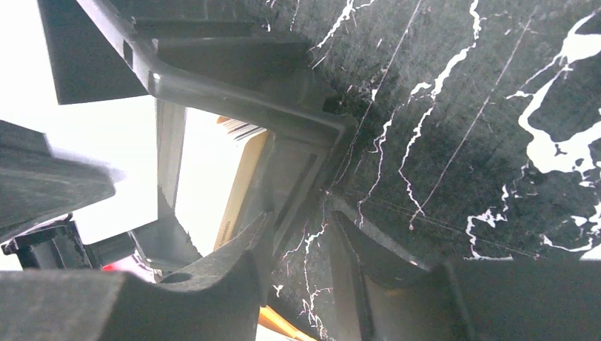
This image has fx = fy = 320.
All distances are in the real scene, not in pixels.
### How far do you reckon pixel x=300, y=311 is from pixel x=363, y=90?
~162 millimetres

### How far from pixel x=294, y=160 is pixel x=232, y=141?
~24 millimetres

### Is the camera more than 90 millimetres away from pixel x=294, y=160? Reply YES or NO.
YES

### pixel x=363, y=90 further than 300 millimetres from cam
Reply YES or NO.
NO

